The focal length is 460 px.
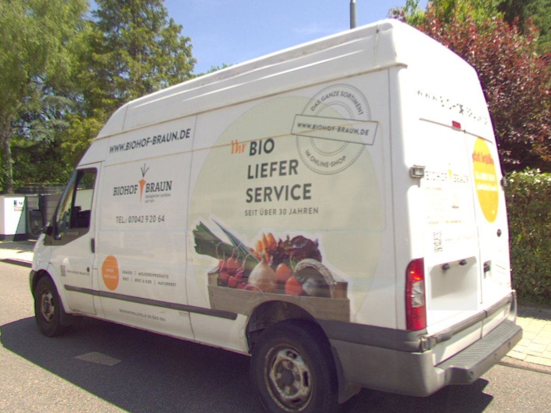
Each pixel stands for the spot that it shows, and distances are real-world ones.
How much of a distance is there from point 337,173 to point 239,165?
34.7 inches

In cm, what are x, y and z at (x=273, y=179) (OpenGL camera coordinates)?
(-1, 18, -309)

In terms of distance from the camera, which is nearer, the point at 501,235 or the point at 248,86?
the point at 501,235

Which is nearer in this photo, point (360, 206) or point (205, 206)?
point (360, 206)

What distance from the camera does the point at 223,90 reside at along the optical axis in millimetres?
3579

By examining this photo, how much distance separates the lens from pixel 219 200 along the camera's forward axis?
3456 millimetres

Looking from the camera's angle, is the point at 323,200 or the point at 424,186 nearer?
the point at 424,186

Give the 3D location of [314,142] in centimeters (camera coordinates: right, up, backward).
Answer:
(25, 41, -295)

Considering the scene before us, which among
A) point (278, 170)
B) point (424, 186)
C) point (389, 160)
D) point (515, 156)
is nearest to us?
point (515, 156)

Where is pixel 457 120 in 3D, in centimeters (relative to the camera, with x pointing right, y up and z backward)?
(95, 44, -233)

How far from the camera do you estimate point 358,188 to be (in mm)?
2640

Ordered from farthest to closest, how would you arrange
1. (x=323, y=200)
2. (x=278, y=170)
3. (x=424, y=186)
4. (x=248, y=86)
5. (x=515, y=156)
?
(x=248, y=86) > (x=278, y=170) > (x=323, y=200) > (x=424, y=186) > (x=515, y=156)

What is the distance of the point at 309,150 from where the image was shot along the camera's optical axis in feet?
9.63

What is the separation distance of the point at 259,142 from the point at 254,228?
23.6 inches

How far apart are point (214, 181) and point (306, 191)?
88 centimetres

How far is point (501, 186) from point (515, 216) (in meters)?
0.16

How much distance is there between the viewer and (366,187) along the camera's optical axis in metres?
2.63

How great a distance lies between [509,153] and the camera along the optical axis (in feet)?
7.00

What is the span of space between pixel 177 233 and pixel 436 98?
2.25 m

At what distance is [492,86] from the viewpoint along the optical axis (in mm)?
2189

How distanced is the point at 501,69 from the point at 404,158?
0.64m

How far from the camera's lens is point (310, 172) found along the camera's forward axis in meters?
2.91

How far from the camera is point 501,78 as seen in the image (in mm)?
2173
